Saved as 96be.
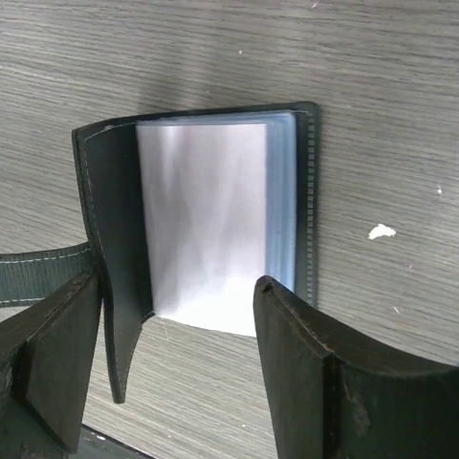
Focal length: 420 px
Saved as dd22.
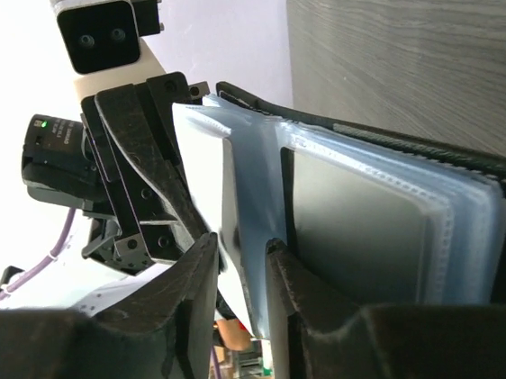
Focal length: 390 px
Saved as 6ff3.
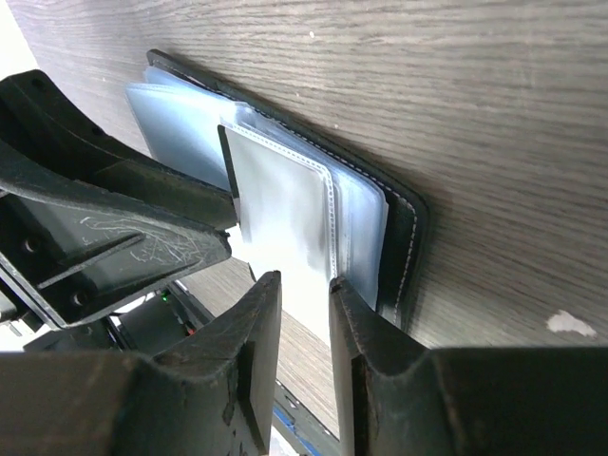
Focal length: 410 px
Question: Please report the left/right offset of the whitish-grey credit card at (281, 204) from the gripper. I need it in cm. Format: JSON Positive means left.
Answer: {"left_cm": 0.8}

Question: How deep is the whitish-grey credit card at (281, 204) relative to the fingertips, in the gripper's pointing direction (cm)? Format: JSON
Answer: {"result_cm": 2.5}

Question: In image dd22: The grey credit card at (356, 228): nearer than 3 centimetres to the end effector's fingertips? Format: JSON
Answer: {"result": false}

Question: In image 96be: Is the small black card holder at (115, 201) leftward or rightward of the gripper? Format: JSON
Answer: {"result": "left"}

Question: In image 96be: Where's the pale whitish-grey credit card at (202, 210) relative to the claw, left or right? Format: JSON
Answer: {"result": "right"}

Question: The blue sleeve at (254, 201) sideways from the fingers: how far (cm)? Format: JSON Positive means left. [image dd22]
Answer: {"left_cm": -0.5}

